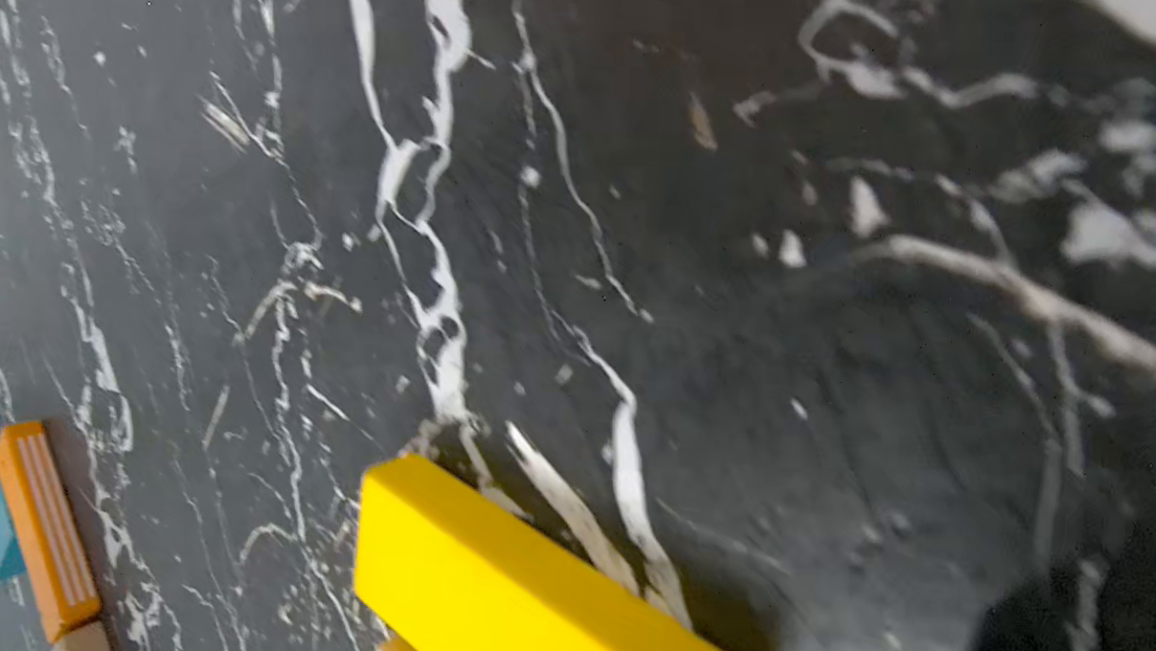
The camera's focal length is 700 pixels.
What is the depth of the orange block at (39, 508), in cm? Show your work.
True span ≈ 8.9 cm
Opposite edges: (14, 424), (76, 626)
Span in the image = √((76 - 14)² + (626 - 424)²) = 211 px
Depth = focal length · true span / span in the image = 700 · 8.9 / 211 = 29.5 cm
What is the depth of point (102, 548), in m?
0.290
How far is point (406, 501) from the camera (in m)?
0.143
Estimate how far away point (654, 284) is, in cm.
12.1
